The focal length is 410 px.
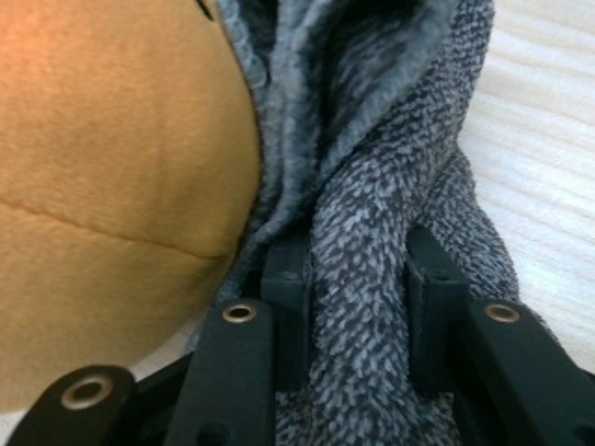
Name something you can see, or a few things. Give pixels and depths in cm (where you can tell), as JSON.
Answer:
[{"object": "toy", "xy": [58, 186]}, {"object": "grey knitted cloth", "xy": [374, 186], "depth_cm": 8.0}]

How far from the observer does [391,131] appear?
0.08m

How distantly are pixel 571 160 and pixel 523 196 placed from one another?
2.1 centimetres

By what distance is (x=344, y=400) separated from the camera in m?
0.07

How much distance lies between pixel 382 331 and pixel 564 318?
7.2 cm

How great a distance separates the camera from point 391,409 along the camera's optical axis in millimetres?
69

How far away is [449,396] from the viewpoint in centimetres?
7.6

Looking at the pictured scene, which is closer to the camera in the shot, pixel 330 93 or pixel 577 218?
pixel 330 93

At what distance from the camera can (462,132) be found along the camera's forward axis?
134 mm

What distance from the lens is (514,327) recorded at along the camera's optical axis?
0.209 feet

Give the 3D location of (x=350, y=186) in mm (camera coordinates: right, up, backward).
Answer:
(11, 7, -81)

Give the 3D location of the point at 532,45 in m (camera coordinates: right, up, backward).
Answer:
(0.086, 0.065, -0.143)

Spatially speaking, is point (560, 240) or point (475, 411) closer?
point (475, 411)

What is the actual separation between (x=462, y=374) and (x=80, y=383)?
0.06 meters

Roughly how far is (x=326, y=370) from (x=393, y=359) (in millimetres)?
12

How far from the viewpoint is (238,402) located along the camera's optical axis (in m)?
0.05

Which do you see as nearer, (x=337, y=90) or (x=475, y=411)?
(x=475, y=411)

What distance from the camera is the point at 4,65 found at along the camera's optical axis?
0.208ft
